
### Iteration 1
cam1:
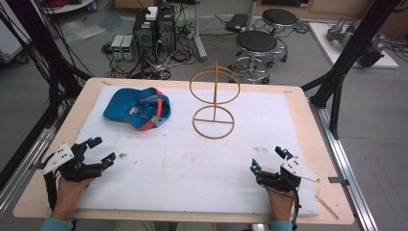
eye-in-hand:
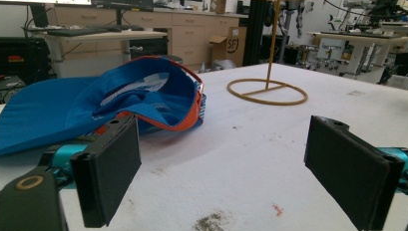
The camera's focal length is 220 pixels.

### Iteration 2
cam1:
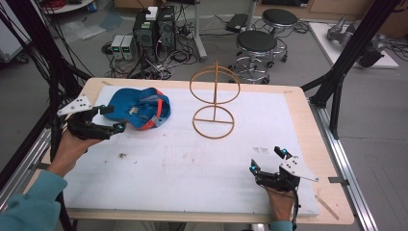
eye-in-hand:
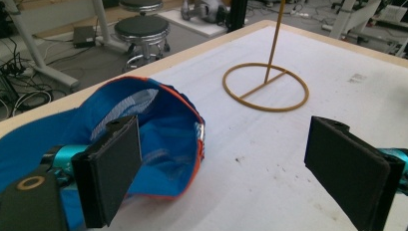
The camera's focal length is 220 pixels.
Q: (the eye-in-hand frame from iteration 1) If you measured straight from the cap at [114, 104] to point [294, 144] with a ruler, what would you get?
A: 23.5cm
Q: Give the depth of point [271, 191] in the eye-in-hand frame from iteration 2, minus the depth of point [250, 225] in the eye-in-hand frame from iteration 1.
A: 9.4cm
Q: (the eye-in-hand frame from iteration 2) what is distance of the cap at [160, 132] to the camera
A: 29.2cm
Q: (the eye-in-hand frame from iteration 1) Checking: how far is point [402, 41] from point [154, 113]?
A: 233.8cm
